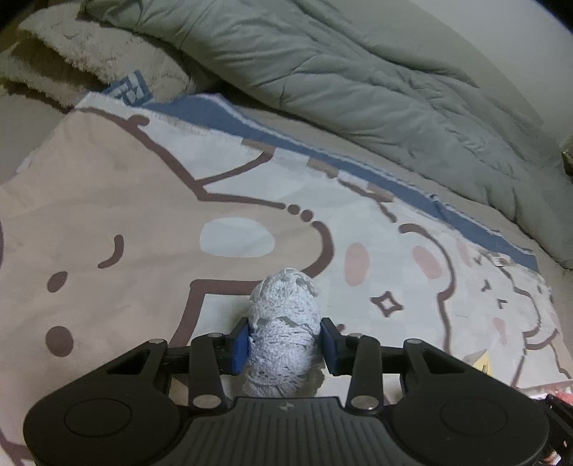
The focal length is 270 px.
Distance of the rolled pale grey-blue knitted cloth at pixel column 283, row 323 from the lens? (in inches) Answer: 5.1 inches
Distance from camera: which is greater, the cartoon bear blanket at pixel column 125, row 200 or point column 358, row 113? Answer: point column 358, row 113
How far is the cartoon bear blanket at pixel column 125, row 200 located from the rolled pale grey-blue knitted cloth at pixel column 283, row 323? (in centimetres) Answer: 19.1 centimetres
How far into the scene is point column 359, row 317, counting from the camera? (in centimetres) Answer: 22.4 centimetres
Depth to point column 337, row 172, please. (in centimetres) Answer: 30.6 centimetres
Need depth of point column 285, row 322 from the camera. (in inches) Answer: 5.1 inches
